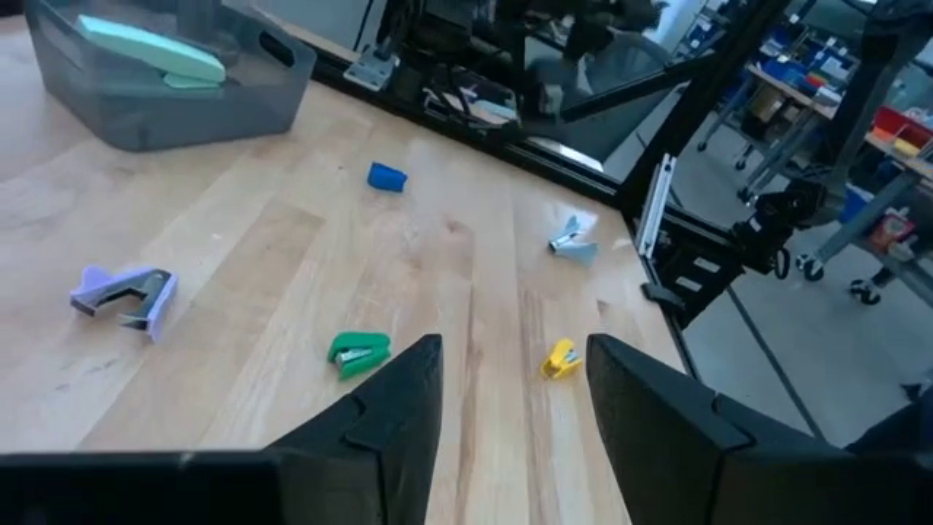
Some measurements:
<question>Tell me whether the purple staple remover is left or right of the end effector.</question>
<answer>Left.</answer>
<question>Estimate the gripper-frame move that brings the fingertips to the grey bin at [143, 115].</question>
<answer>Left by 26.3 cm; up by 4.2 cm; forward by 28.1 cm.</answer>
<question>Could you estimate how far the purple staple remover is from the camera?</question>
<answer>27.7 cm.</answer>
